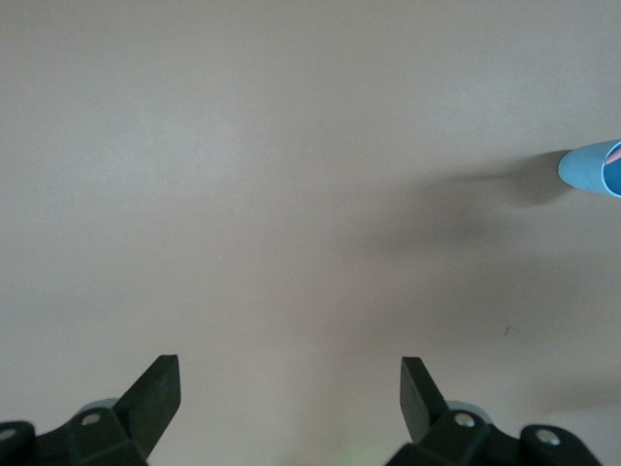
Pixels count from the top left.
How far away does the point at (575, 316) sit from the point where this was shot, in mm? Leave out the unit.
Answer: 635
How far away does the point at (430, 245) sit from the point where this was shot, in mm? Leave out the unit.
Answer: 606
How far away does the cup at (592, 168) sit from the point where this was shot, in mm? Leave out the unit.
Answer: 501
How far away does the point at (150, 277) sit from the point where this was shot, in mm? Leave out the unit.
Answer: 604
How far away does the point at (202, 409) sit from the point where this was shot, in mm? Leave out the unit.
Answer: 650
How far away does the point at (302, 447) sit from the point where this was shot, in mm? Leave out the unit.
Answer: 669
